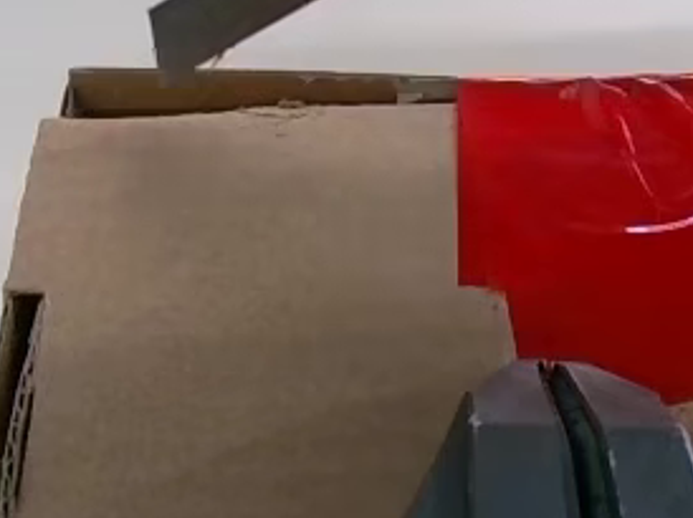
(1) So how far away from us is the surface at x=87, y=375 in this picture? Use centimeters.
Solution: The camera sees the surface at x=87, y=375 at a depth of 11.2 cm.
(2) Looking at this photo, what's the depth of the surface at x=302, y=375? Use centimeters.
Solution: From the look of it, the surface at x=302, y=375 is 11.0 cm from the camera.
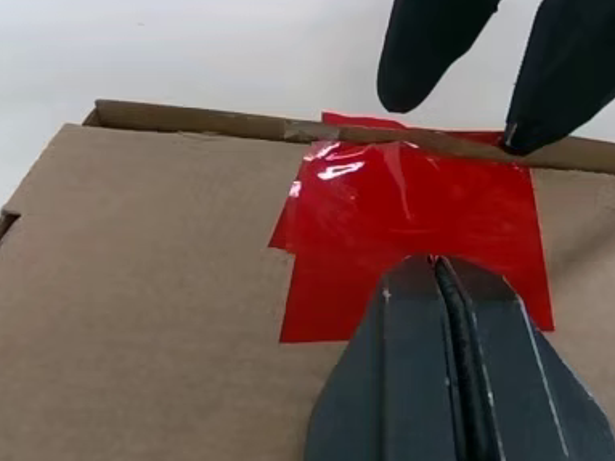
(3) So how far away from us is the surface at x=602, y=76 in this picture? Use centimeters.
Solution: The camera sees the surface at x=602, y=76 at a depth of 11.6 cm.
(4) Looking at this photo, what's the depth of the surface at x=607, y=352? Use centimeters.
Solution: From the look of it, the surface at x=607, y=352 is 9.6 cm from the camera.
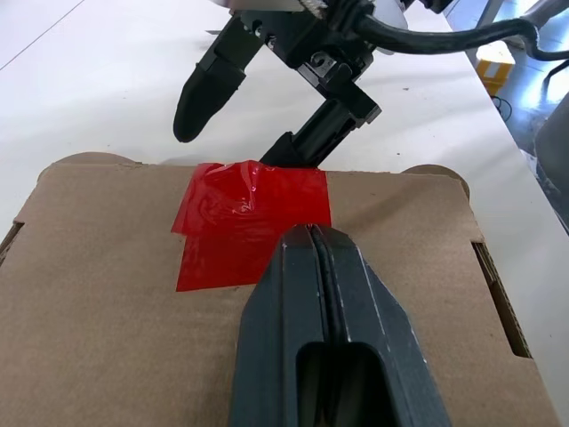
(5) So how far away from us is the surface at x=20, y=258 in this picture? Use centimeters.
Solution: The camera sees the surface at x=20, y=258 at a depth of 10.1 cm.
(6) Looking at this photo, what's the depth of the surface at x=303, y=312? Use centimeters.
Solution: From the look of it, the surface at x=303, y=312 is 6.1 cm from the camera.
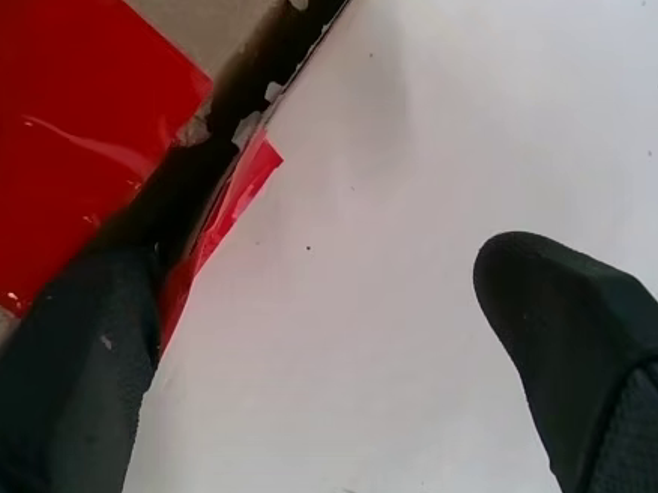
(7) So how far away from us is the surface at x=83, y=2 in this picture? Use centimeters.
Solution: The camera sees the surface at x=83, y=2 at a depth of 8.2 cm.
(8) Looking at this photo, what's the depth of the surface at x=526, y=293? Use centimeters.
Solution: From the look of it, the surface at x=526, y=293 is 9.2 cm from the camera.
